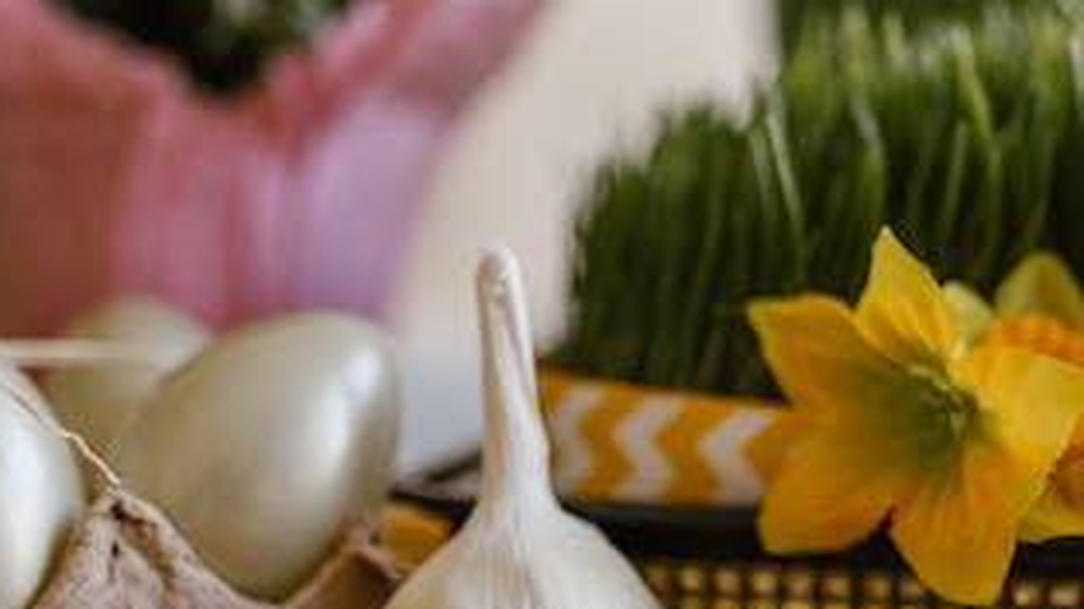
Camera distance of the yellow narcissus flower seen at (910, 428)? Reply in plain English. Depth: 20.8 inches.
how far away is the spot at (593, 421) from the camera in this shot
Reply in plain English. The camera is 22.7 inches from the spot at (593, 421).
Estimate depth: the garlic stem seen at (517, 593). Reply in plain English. The camera is 19.9 inches from the garlic stem seen at (517, 593).
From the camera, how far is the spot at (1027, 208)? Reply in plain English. The spot at (1027, 208) sits about 21.6 inches away.
